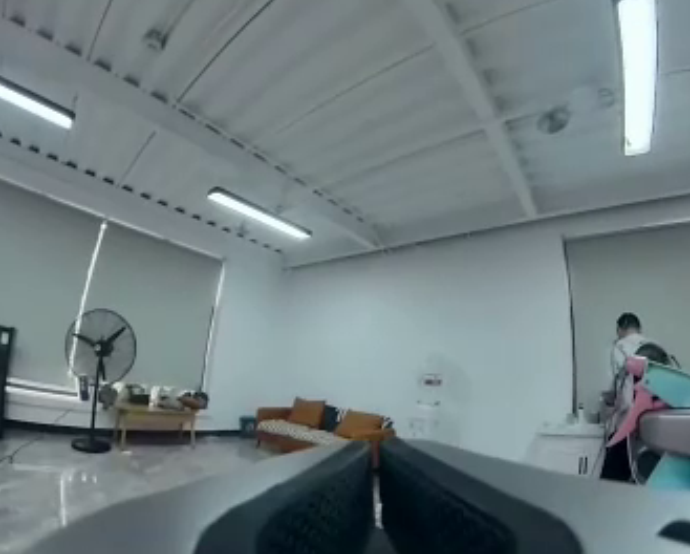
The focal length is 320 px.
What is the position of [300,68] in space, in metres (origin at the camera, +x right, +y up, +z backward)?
(-0.285, 1.279, -1.733)

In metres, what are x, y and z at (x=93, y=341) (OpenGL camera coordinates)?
(-2.582, -0.653, -2.779)

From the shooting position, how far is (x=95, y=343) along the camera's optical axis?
2.749 m

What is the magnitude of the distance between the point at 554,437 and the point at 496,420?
0.768 metres

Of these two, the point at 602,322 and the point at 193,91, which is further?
the point at 602,322

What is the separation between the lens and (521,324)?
2747 millimetres

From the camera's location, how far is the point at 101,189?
10.612 ft

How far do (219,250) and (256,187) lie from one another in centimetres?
155.8

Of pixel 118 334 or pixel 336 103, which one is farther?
pixel 118 334

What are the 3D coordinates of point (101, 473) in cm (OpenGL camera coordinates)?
(-207.3, -164.5, -208.2)

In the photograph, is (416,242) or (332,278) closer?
(416,242)

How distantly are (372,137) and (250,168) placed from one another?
41.73 inches

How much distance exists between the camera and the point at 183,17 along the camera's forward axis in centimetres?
138.5

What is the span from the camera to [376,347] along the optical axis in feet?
12.092

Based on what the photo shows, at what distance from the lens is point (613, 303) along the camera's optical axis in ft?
7.588

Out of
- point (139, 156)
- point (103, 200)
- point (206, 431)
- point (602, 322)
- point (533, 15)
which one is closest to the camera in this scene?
point (533, 15)

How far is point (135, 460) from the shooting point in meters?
2.555

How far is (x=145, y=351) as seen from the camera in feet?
11.654

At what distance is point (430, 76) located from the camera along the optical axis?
66.06 inches

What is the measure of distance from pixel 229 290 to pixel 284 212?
60.28 inches

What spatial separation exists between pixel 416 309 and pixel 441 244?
2.621ft

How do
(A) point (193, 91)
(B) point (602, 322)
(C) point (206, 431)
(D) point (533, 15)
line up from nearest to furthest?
(D) point (533, 15), (A) point (193, 91), (B) point (602, 322), (C) point (206, 431)

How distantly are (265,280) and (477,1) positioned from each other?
14.371ft
